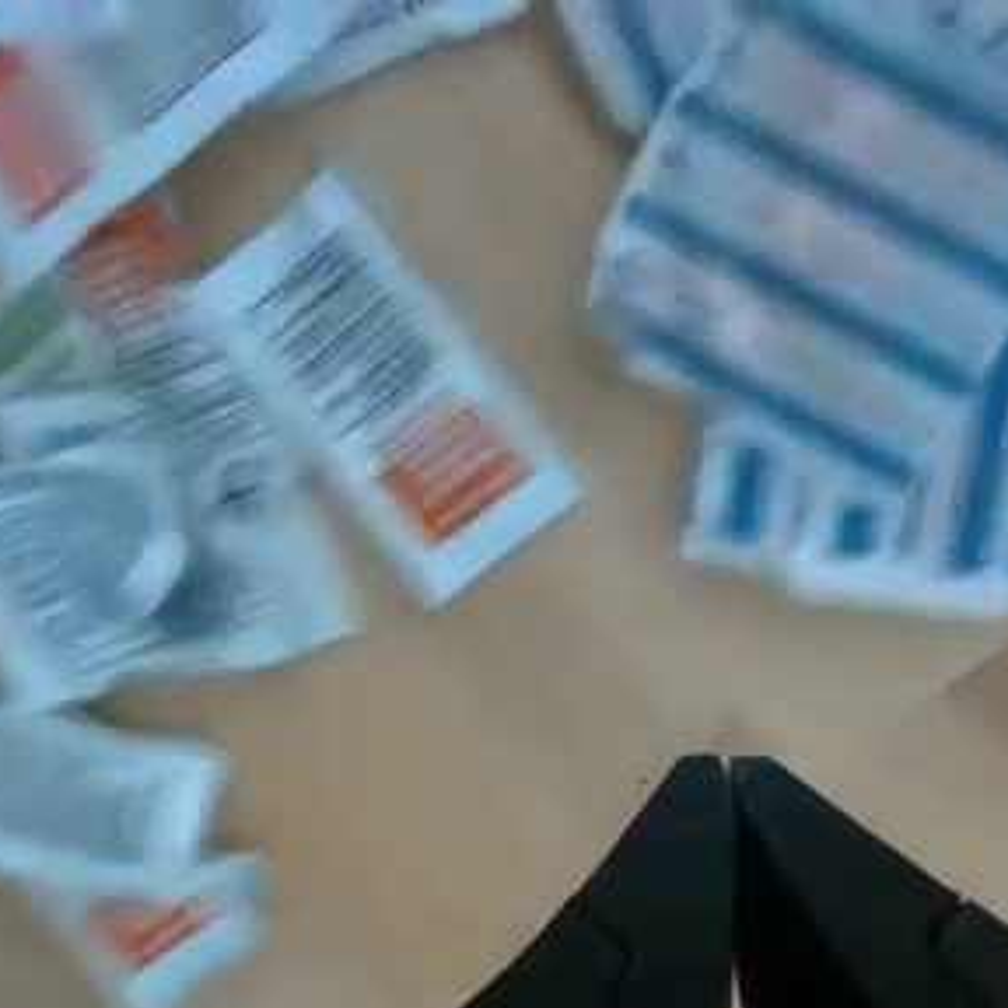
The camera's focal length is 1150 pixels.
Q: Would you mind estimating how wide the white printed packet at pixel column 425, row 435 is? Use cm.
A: 3.2
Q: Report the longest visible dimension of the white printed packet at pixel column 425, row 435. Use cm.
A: 6.2
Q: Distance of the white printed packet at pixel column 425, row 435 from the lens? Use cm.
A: 18.6
